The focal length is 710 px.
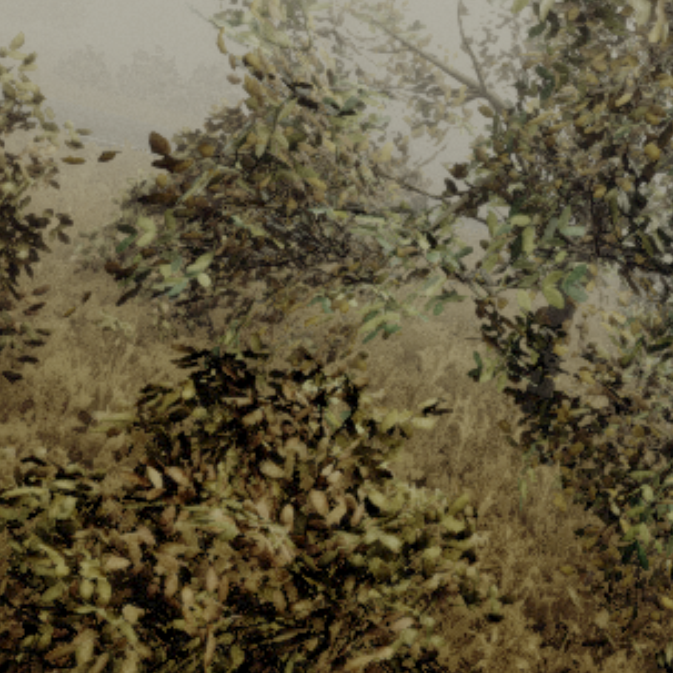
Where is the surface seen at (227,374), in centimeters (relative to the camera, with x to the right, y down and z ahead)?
(-37, 11, 278)

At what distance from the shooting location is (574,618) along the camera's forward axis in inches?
226

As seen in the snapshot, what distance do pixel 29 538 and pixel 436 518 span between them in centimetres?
149

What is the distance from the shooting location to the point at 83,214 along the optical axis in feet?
35.0

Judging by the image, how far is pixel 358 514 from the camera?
8.14 ft

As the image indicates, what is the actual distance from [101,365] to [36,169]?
7.34 ft

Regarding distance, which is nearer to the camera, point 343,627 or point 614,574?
point 343,627

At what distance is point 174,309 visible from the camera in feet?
29.6

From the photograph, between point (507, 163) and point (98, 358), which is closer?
point (507, 163)

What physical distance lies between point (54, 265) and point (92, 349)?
260 cm

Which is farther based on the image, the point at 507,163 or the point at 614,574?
the point at 507,163

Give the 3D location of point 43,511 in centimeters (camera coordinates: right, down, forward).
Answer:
(-103, 61, 302)

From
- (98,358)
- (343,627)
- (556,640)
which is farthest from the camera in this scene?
(98,358)

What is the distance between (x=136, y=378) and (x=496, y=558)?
3.73 metres

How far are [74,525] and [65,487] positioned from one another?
0.18 m

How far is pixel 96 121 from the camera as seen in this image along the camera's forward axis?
2232 cm

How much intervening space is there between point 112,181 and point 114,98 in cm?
1754

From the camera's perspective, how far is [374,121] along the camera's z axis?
6.06 meters

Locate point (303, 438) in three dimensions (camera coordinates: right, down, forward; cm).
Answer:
(-10, 38, 298)

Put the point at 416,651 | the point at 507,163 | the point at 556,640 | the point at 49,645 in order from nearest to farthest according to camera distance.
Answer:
the point at 416,651, the point at 49,645, the point at 507,163, the point at 556,640

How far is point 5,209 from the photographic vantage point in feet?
16.6

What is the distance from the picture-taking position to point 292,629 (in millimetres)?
2281

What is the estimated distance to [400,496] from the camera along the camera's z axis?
2571mm
